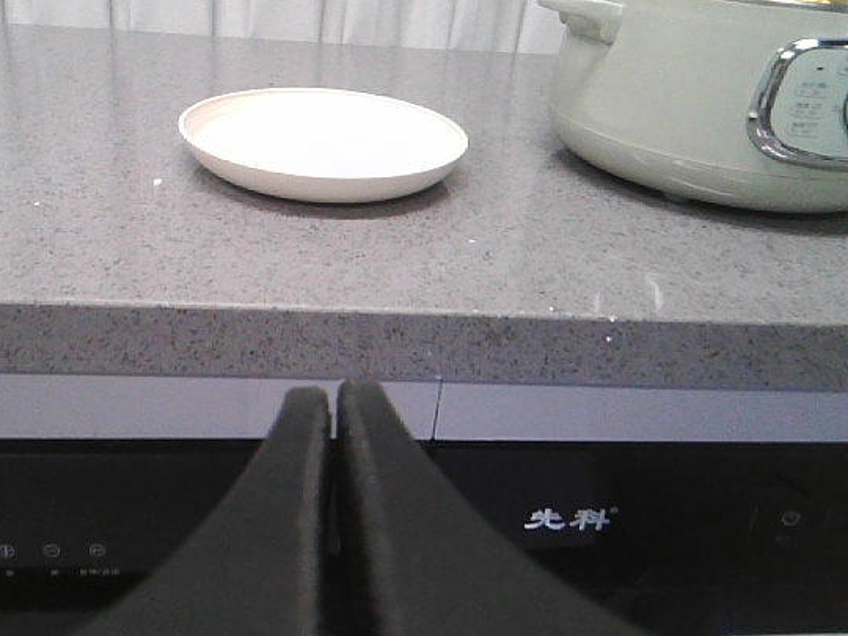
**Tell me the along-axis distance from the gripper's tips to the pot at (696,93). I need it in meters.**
~0.361 meters

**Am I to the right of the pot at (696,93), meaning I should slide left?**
No

